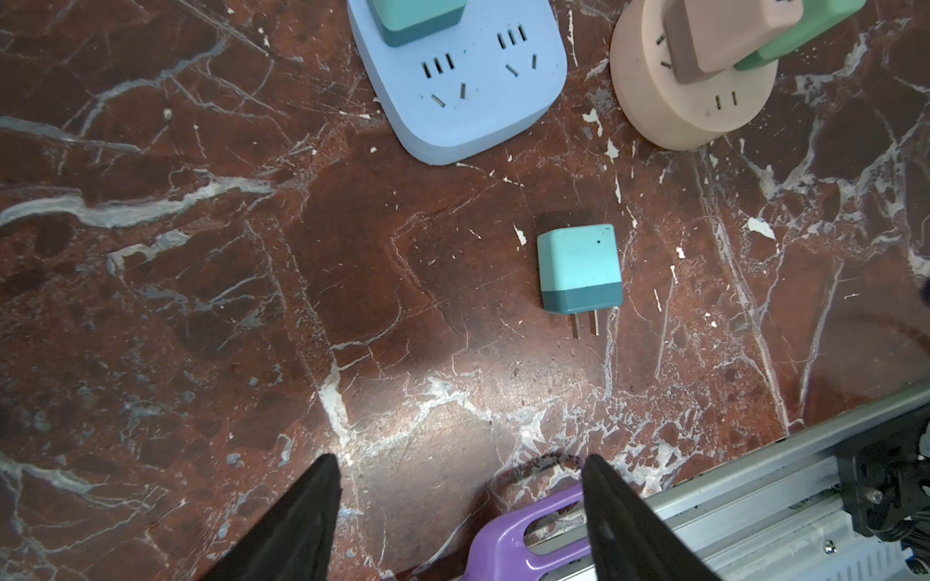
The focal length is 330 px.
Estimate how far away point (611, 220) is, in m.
0.21
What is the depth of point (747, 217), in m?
0.24
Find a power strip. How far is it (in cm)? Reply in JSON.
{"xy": [470, 83], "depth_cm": 16.2}
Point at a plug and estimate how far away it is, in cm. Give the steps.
Pixel: (579, 259)
Endpoints: (540, 286), (620, 276)
Apparent size = √((620 − 540)² + (286 − 276)²) = 81 px
Physical size ≈ 4.5 cm
Distance from the camera = focal length × physical size / apparent size = 330 × 4.5 / 81 = 18.3 cm
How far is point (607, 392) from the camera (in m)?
0.21
